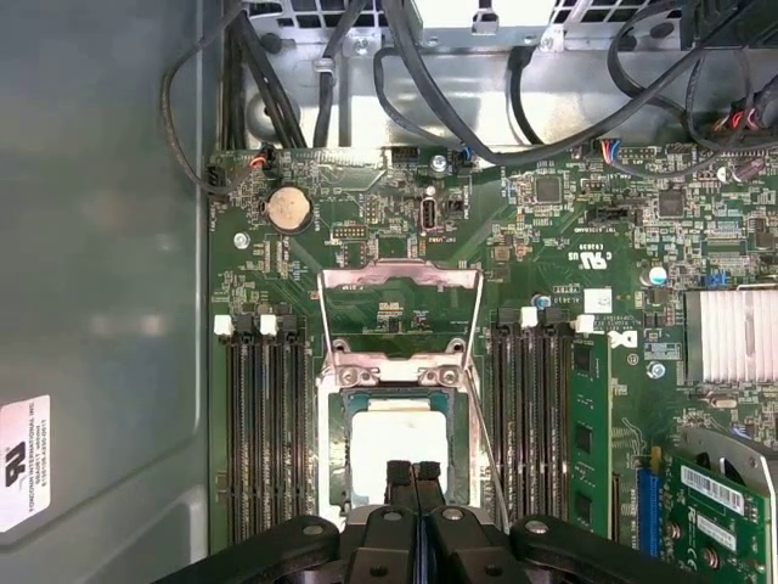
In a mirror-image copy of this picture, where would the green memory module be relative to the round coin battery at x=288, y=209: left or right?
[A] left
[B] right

[A]

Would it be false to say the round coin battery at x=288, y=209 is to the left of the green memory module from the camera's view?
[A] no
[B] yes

[A]

